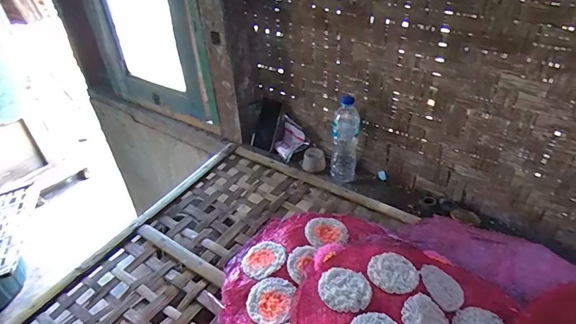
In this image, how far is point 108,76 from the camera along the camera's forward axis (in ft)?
4.159

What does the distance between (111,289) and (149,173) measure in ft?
3.091

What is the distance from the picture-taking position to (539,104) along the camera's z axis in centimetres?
60.9

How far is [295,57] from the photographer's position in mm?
892

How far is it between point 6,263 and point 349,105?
1327 mm

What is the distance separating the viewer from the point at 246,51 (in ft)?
2.971

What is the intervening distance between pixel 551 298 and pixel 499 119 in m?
0.314

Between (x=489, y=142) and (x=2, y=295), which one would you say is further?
(x=2, y=295)

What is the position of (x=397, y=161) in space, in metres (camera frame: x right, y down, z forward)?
(0.270, -0.002, 0.874)

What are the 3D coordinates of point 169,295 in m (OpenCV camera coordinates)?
(-0.196, 0.221, 0.587)

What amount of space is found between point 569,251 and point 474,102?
372mm

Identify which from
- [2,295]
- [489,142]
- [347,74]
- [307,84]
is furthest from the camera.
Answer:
[2,295]

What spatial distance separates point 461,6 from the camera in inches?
23.67

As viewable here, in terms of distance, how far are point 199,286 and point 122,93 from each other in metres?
0.921

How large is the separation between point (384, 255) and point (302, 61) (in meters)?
0.509

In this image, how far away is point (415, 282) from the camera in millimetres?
553

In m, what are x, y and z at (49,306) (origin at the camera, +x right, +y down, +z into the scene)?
(-0.376, 0.229, 0.561)

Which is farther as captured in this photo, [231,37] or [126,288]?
[231,37]

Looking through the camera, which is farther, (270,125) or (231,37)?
(270,125)

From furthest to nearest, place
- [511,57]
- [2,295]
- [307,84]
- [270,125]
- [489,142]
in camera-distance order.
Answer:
1. [2,295]
2. [270,125]
3. [307,84]
4. [489,142]
5. [511,57]

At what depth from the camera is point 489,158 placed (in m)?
0.720

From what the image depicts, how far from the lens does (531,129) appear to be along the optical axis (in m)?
0.639

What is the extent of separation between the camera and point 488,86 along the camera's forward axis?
646 mm
